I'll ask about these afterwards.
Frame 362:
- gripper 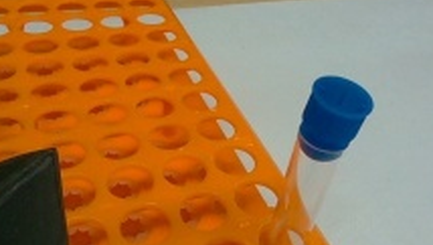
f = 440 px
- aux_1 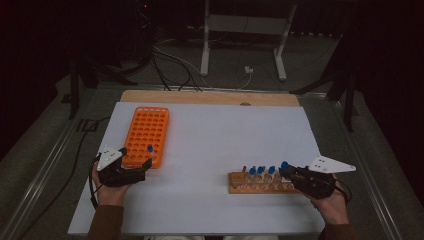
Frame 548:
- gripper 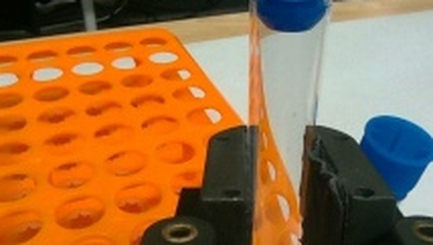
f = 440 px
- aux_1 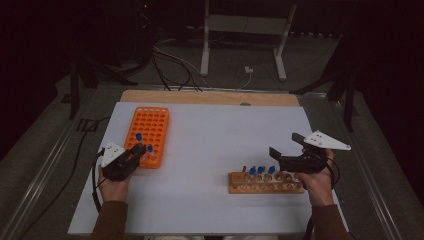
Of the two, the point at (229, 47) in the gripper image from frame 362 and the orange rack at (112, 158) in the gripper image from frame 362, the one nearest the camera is the orange rack at (112, 158) in the gripper image from frame 362.
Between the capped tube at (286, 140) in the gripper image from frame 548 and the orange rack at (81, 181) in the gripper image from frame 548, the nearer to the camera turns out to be the capped tube.
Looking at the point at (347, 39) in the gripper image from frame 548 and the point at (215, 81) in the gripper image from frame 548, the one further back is the point at (347, 39) in the gripper image from frame 548.
